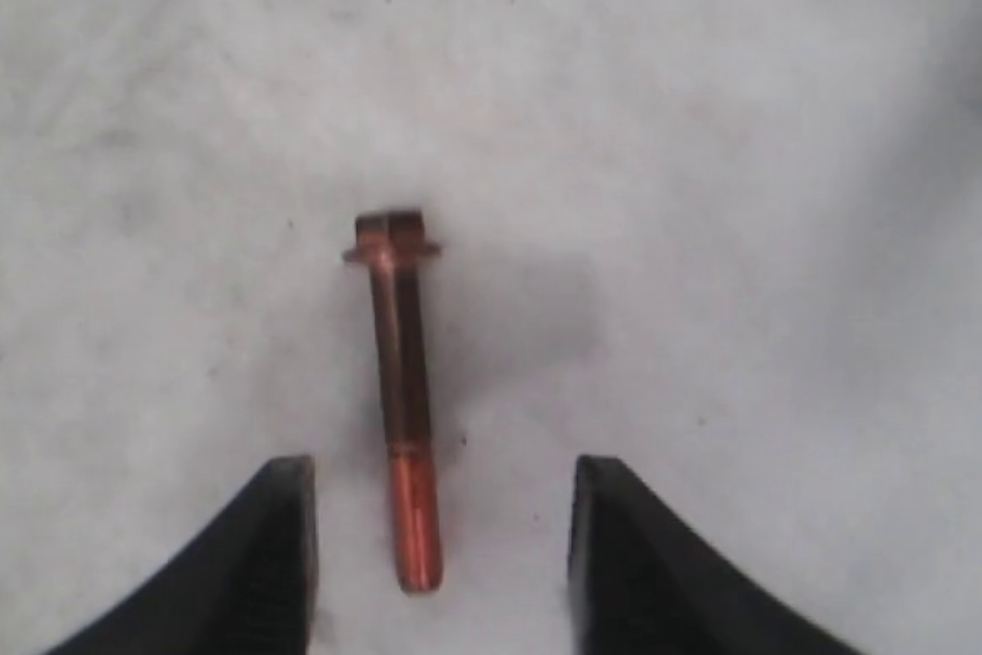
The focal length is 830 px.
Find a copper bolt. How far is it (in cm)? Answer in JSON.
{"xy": [401, 396], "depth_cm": 17.4}
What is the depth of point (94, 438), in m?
0.169
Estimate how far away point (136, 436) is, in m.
0.170
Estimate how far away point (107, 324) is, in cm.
17.1
